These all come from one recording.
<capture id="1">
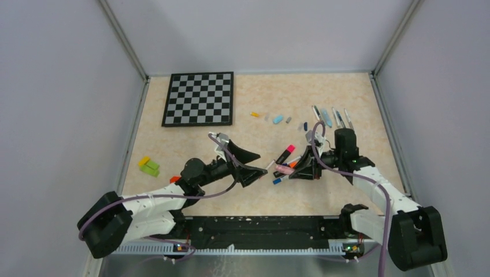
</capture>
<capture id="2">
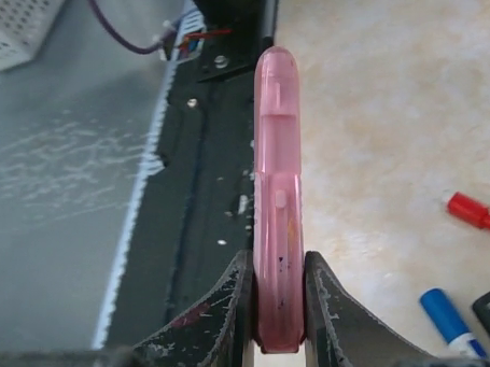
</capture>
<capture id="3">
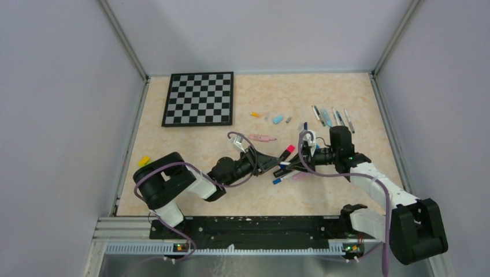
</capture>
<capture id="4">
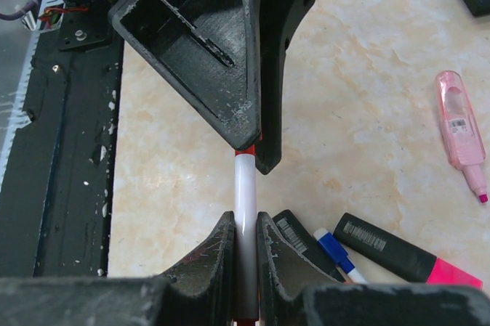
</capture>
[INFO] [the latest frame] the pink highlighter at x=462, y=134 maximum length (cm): 11.7
